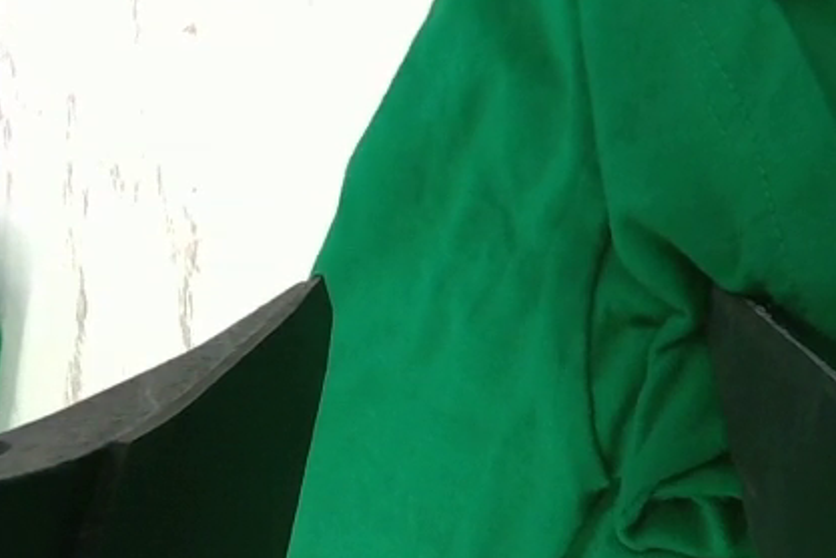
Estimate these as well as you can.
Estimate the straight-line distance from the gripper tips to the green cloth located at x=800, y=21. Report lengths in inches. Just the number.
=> 3
